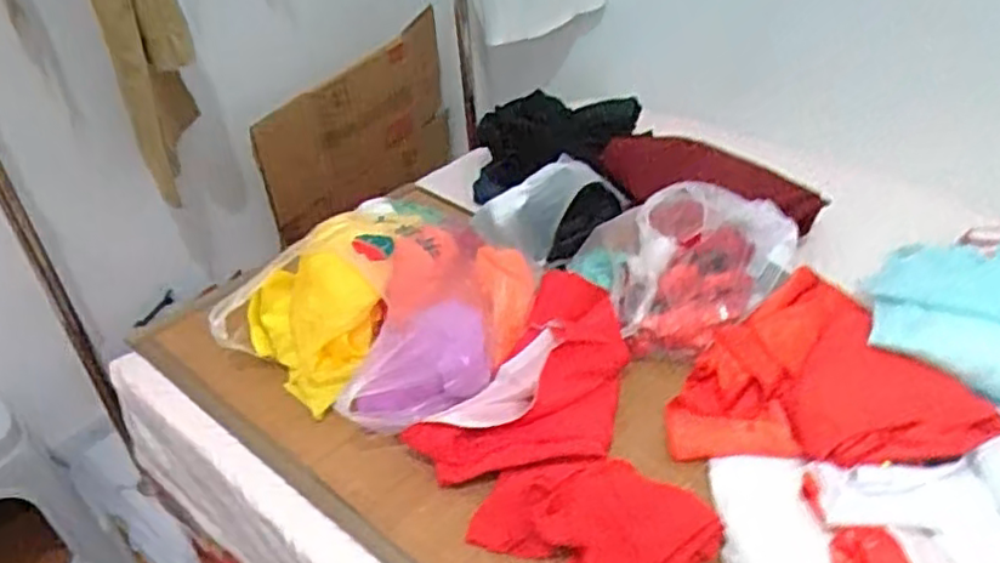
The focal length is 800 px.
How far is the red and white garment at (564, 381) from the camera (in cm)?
98.6
